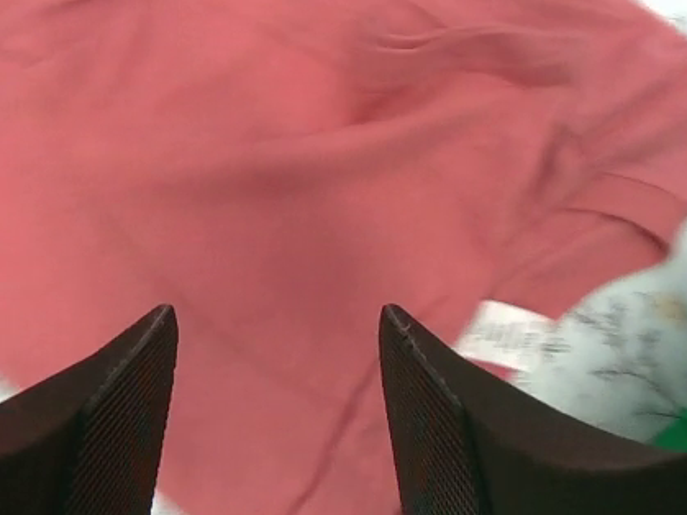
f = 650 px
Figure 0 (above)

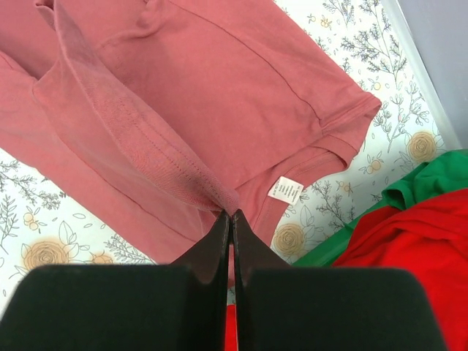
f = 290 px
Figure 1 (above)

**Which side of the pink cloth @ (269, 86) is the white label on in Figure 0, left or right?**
Right

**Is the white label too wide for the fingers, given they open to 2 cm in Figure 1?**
Yes

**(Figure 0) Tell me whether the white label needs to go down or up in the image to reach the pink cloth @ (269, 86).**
Up

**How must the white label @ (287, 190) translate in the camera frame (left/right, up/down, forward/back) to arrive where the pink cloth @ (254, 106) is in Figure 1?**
3.8 cm to the left, 9.2 cm up, 1.3 cm back

